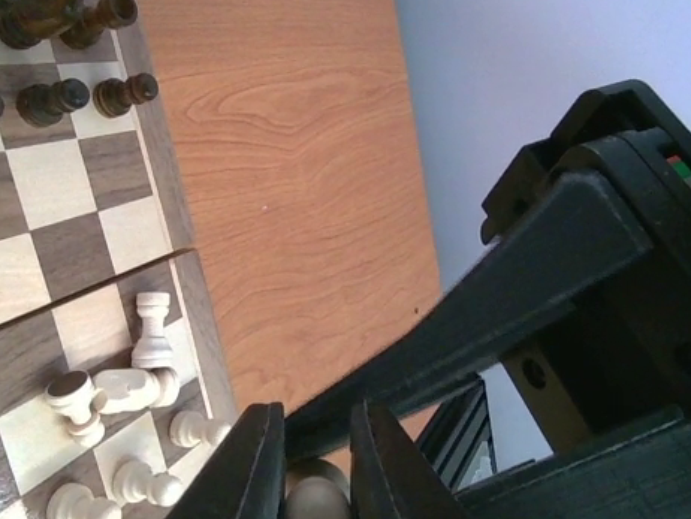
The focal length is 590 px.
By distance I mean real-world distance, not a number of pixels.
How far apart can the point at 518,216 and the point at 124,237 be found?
16.5cm

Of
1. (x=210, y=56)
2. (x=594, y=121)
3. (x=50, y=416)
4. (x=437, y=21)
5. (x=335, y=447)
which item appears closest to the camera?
(x=335, y=447)

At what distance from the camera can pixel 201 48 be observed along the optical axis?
322 millimetres

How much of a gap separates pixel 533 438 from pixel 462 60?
44.8 cm

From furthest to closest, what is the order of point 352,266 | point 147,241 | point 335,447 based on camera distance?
point 352,266 > point 147,241 > point 335,447

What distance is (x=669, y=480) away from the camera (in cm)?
9.2

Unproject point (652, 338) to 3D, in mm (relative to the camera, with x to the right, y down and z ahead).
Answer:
(58, 15, 114)

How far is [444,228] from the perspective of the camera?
68.6 centimetres

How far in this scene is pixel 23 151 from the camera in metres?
0.204

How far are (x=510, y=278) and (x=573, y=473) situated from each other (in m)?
0.032

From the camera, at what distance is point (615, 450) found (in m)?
0.094

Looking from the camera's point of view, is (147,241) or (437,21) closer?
(147,241)

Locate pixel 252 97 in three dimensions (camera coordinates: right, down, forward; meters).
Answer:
(-0.059, -0.102, 0.362)

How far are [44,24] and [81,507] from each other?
169 millimetres

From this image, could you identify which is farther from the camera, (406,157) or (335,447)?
(406,157)

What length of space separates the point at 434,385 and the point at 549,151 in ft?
0.221

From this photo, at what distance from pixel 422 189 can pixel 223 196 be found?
0.304m

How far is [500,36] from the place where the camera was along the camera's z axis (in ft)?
1.962

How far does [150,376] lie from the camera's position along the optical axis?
235 mm

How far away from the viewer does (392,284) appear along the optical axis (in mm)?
527

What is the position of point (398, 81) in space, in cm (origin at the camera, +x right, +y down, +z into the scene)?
(5.1, -17.3, 56.2)

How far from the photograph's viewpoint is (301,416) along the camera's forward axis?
0.099m

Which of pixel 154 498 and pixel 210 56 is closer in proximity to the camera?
pixel 154 498
